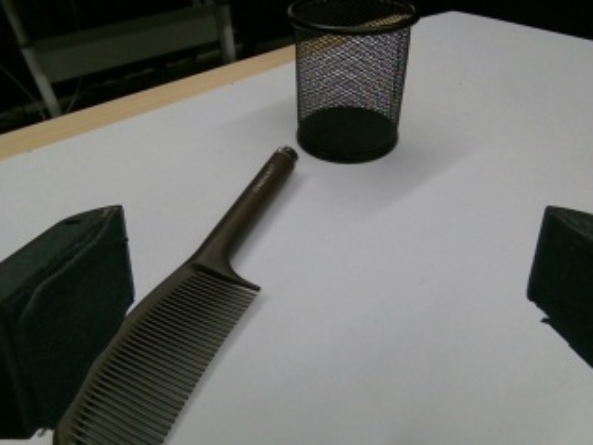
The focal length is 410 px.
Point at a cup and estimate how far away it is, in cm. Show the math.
Position in the image: (352, 100)
Endpoints: (296, 78), (403, 78)
Apparent size = 403 - 296 = 107 px
Real size ~ 7.6 cm
Depth = focal length * real size / apparent size = 410 * 7.6 / 107 = 29.1 cm
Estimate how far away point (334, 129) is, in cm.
29.9
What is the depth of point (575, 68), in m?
0.437
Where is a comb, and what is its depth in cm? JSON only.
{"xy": [147, 370], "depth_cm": 18.2}
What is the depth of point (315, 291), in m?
0.221
